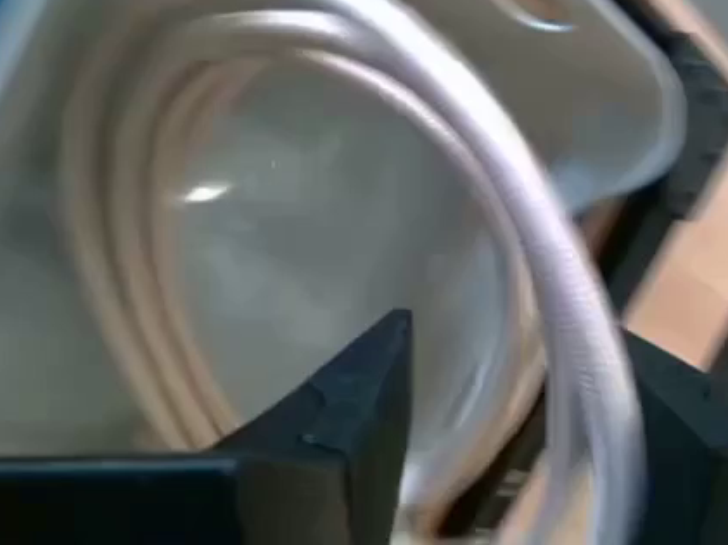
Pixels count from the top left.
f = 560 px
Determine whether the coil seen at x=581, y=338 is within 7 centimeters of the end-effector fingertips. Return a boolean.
True

